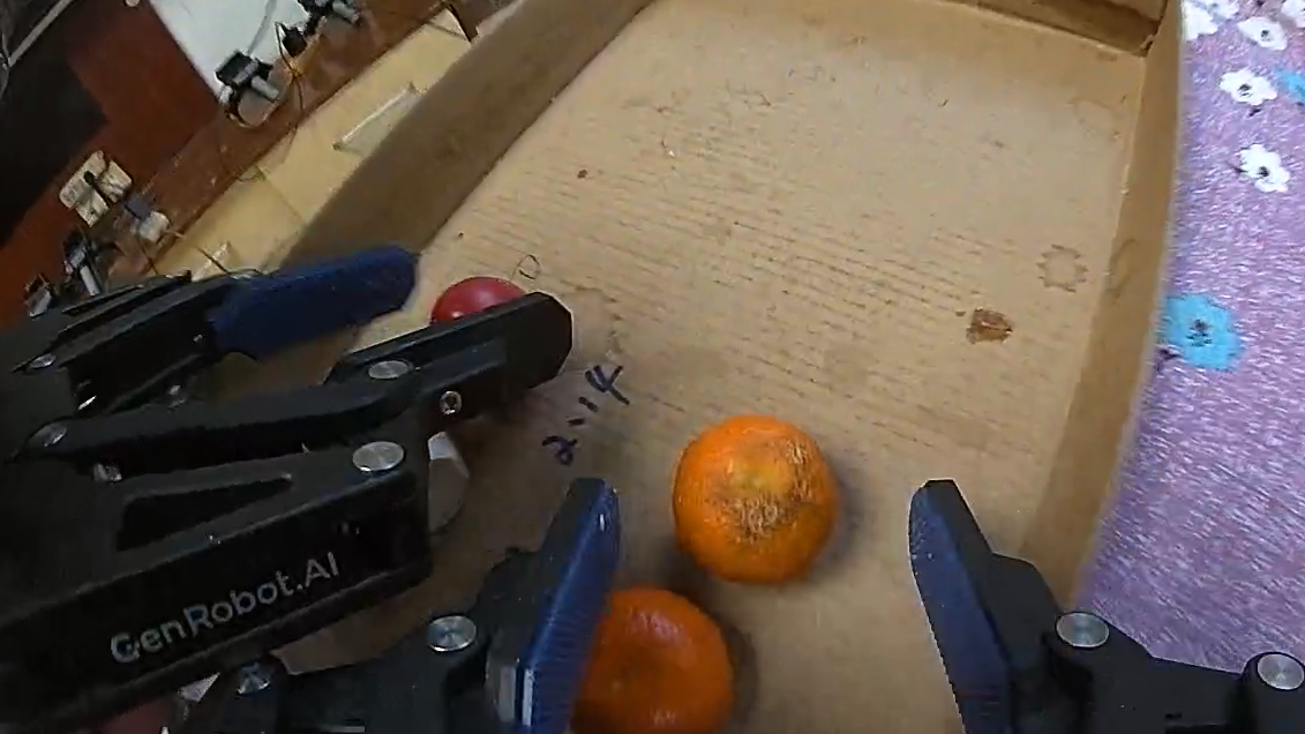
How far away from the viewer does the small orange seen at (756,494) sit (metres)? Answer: The small orange seen at (756,494) lies at roughly 0.124 metres from the camera.
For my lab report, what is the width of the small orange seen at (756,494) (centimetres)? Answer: The real-world width of the small orange seen at (756,494) is close to 3.1 centimetres.
